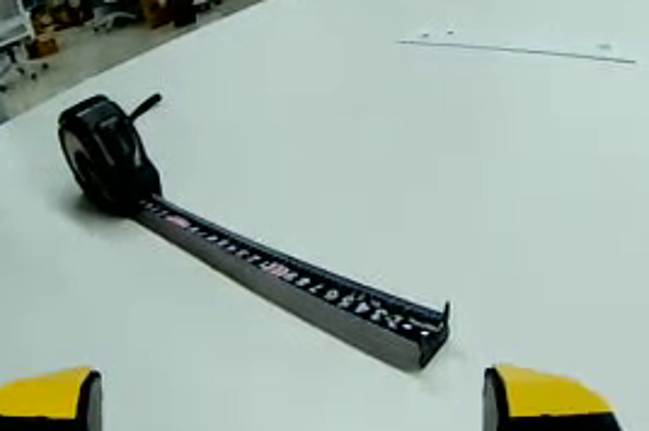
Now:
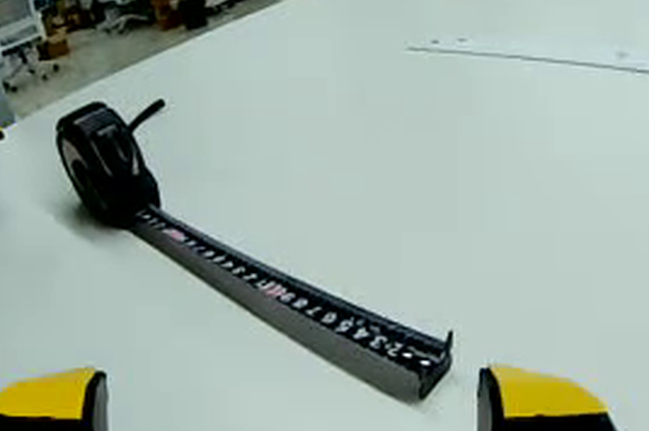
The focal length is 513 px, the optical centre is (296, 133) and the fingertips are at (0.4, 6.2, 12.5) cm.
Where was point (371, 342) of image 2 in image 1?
[372, 315]
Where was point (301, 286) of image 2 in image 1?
[303, 266]
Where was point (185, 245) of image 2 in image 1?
[188, 231]
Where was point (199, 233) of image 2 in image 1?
[202, 219]
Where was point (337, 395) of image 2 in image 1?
[339, 370]
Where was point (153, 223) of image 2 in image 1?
[156, 212]
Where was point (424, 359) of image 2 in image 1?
[424, 329]
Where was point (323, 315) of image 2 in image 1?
[325, 292]
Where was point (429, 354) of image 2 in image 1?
[428, 325]
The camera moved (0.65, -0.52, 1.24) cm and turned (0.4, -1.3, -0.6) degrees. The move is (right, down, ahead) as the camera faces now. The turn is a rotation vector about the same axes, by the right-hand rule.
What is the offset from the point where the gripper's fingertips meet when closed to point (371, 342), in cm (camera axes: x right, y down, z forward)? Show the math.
Same point in image 1: (372, 315)
Lens distortion: too large to triangulate
Depth ~ 21.7 cm
Right of the camera ~ 3.4 cm
Down from the camera ~ 9.5 cm
Offset = (right, down, depth) - fingertips = (3.4, 9.5, 21.7) - (0.4, 6.2, 12.5) = (3.0, 3.3, 9.2) cm
Between the fingers? no
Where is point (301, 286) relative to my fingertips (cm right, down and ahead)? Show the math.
Same point in image 1: (303, 266)
Lens distortion: too large to triangulate
Depth ~ 26.3 cm
Right of the camera ~ 0.3 cm
Down from the camera ~ 8.1 cm
Offset = (right, down, depth) - fingertips = (0.3, 8.1, 26.3) - (0.4, 6.2, 12.5) = (-0.1, 1.9, 13.8) cm
Between the fingers? no
